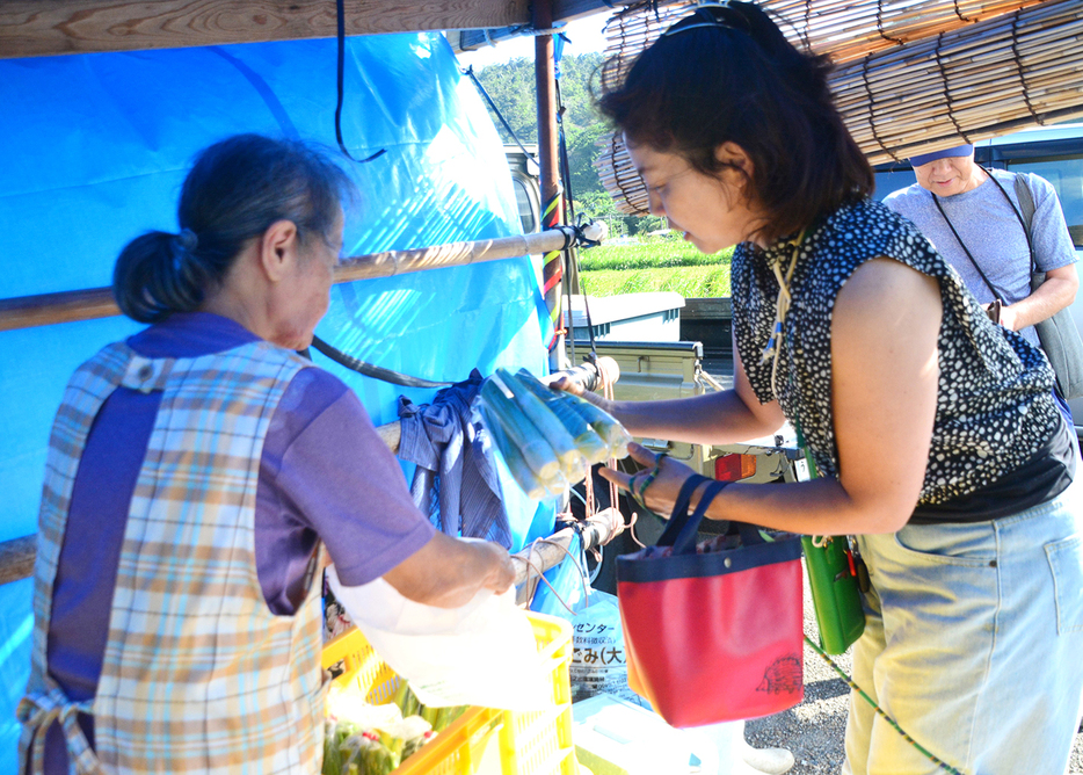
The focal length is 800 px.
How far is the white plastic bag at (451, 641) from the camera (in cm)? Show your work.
Edge pixels: (325, 570), (549, 700)
True size ~ 41.9 cm
Size in the image = sqrt((549 - 325)**2 + (700 - 570)**2) = 259 px
Depth = focal length * true size / size in the image = 800 * 41.9 / 259 = 129.4 cm
